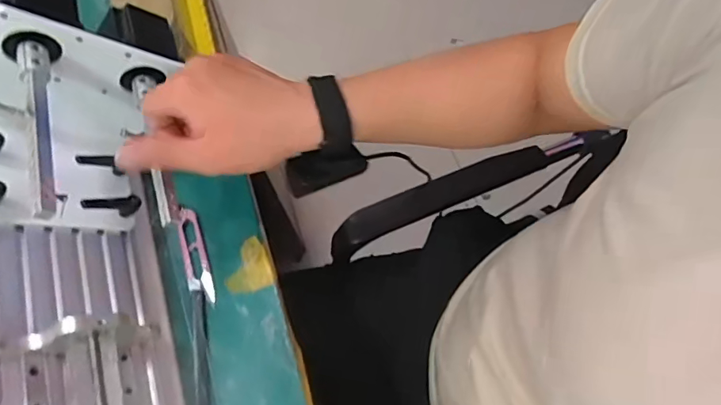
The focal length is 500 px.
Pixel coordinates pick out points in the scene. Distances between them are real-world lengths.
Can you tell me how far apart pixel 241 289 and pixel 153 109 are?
179 mm

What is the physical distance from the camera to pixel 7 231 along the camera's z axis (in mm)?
373

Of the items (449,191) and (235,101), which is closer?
(235,101)

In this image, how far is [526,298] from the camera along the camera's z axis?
1.289ft

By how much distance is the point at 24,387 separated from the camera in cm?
31.9

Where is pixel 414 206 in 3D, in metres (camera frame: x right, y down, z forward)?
(0.066, 0.005, 0.602)

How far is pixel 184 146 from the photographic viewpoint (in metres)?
0.353

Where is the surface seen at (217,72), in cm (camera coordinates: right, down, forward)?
(-10.5, -9.6, 36.6)

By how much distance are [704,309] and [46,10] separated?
43.9cm

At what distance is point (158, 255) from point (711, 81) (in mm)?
442

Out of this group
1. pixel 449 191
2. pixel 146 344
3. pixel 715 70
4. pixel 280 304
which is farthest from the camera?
pixel 449 191

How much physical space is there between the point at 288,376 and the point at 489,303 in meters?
0.189

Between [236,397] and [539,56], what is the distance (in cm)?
38.3

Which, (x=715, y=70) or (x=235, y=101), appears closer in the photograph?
(x=715, y=70)

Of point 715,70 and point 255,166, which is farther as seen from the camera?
point 255,166

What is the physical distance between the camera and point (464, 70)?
1.348ft

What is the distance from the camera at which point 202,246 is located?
18.59 inches

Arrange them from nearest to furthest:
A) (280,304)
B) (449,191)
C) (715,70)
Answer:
(715,70) < (280,304) < (449,191)

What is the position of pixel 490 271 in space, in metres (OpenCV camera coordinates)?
(0.128, 0.068, 0.488)

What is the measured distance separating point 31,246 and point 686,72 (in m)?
0.448

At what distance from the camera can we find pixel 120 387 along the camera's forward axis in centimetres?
35.7

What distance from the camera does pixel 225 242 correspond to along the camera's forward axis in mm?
472

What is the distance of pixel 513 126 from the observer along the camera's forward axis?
42.6cm
